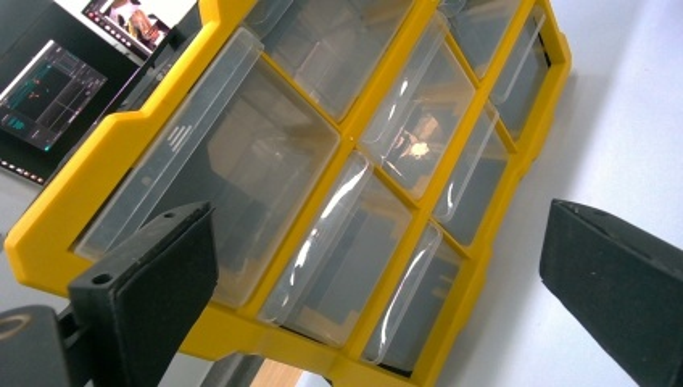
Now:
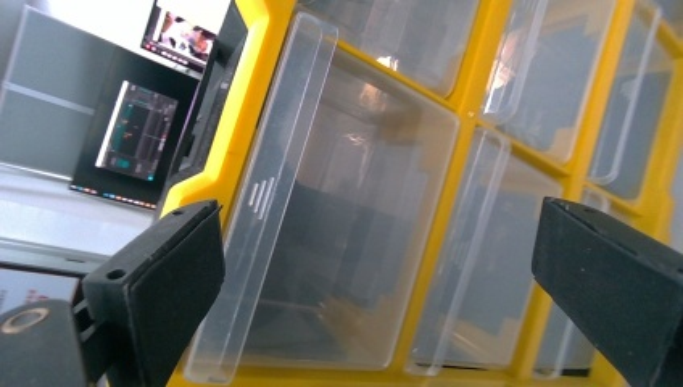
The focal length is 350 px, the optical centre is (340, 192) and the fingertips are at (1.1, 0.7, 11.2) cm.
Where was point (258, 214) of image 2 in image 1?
[172, 147]
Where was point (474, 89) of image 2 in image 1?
[357, 122]
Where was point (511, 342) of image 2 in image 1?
[349, 329]
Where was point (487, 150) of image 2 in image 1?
[356, 167]
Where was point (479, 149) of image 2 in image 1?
[352, 165]
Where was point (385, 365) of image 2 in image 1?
[240, 305]
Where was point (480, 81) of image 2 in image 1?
[364, 118]
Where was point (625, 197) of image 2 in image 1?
[460, 240]
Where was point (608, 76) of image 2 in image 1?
[459, 146]
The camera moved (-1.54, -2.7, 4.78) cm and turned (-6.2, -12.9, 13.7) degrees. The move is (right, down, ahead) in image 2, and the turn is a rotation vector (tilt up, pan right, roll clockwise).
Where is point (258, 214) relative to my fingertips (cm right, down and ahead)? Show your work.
In image 1: (172, 147)
Lens distortion: small
Without the rotation = (172, 147) rotated by (6.2, 12.9, -13.7) degrees = (249, 143)
Disparity in y = 143 - 214 = -71 px
Pixels from centre = 143 - 192 = -49 px
Depth = (focal length * move down - pixels from centre * move ahead) / disparity = (350 * (-2.7) - (-49) * 4.78) / (-71) = (-945 - (-234.22)) / (-71) = -710.78 / (-71) = 10.0 cm
Right of the camera = (x - centre x) * depth / focal length = (258 - 340) * 10.0 / 350 = -2.3 cm
Down from the camera = (y - centre y) * depth / focal length = (214 - 192) * 10.0 / 350 = 0.6 cm
Offset = (right, down, depth) - fingertips = (-2.3, 0.6, 10.0) - (1.1, 0.7, 11.2) = (-3.4, -0.1, -1.2) cm
Between the fingers? maybe
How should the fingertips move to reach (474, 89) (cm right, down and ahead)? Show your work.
In image 1: (357, 122)
Lens distortion: small
Without the rotation = (357, 122) rotated by (6.2, 12.9, -13.7) degrees = (416, 67)
Disparity in x = 416 - 474 = -58 px
Pixels from centre = 416 - 340 = 76 px
Depth = (focal length * move right - pixels from centre * move ahead) / disparity = (350 * (-1.54) - 76 * 4.78) / (-58) = (-539 - 363.28) / (-58) = -902.28 / (-58) = 15.6 cm
Right of the camera = (x - centre x) * depth / focal length = (474 - 340) * 15.6 / 350 = 6.0 cm
Down from the camera = (y - centre y) * depth / focal length = (89 - 192) * 15.6 / 350 = -4.6 cm
Offset = (right, down, depth) - fingertips = (6.0, -4.6, 15.6) - (1.1, 0.7, 11.2) = (4.9, -5.3, 4.4) cm
Between the fingers? no
